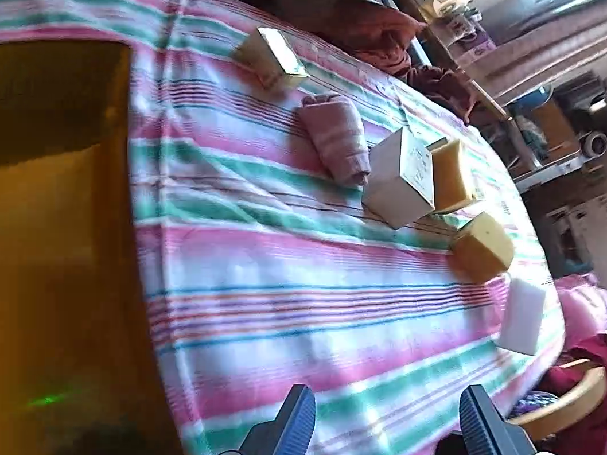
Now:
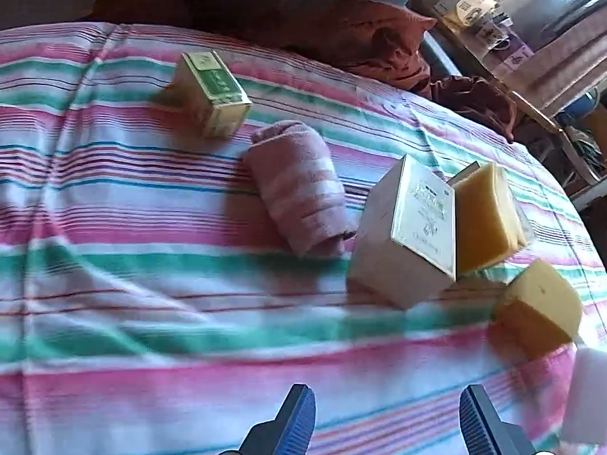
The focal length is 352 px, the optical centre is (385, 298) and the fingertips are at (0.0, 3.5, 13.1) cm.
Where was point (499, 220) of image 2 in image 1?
[461, 179]
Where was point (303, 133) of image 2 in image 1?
[346, 103]
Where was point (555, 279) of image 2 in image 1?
[496, 226]
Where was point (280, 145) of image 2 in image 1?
[331, 109]
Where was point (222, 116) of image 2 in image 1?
[287, 81]
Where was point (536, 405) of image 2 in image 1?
[480, 317]
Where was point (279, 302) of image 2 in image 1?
[326, 207]
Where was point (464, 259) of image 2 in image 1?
[438, 200]
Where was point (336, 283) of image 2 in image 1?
[356, 203]
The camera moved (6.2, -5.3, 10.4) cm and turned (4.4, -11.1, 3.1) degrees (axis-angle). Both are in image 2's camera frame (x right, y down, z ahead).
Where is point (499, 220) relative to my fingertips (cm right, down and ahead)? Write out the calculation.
Same point in image 1: (461, 179)
Lens distortion: small
Without the rotation = (461, 179) rotated by (-4.4, 11.1, -3.1) degrees = (527, 196)
Shift in x = 527 − 499 = 28 px
Pixels from centre = 527 − 385 = 142 px
Depth = (focal length × move right − pixels from centre × move ahead) ÷ shift = (352 × 6.2 − 142 × 10.4) ÷ 28 = (2182.4 − 1476.8) ÷ 28 = 705.6 ÷ 28 = 25.2 cm
Right of the camera ≈ 8.6 cm
Down from the camera ≈ -5.9 cm
From the fingertips = (right, down, depth) − fingertips = (8.6, -5.9, 25.2) − (0.0, 3.5, 13.1) = (8.6, -9.4, 12.1) cm
Would closing now pinch that exact spot? no
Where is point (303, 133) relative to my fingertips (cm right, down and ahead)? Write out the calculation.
Same point in image 1: (346, 103)
Lens distortion: significant, but it mostly cancels in the depth
Without the rotation = (346, 103) rotated by (-4.4, 11.1, -3.1) degrees = (405, 138)
Shift in x = 405 − 303 = 102 px
Pixels from centre = 405 − 385 = 20 px
Depth = (focal length × move right − pixels from centre × move ahead) ÷ shift = (352 × 6.2 − 20 × 10.4) ÷ 102 = (2182.4 − 208) ÷ 102 = 1974.4 ÷ 102 = 19.4 cm
Right of the camera ≈ -5.0 cm
Down from the camera ≈ -10.1 cm
From the fingertips = (right, down, depth) − fingertips = (-5.0, -10.1, 19.4) − (0.0, 3.5, 13.1) = (-5.0, -13.6, 6.3) cm
Would closing now pinch that exact spot? no
